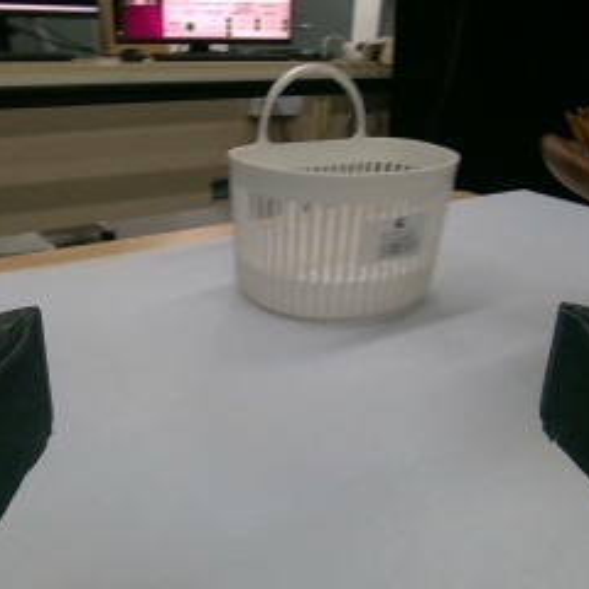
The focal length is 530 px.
Input: What depth would a depth sensor at the camera report for the basket @ (344,222)? In inches, please.
Output: 13 inches from the camera.
Input: Could a parallel gripper set to 3 inches close around the basket @ (344,222)? Answer yes or no.
Output: No
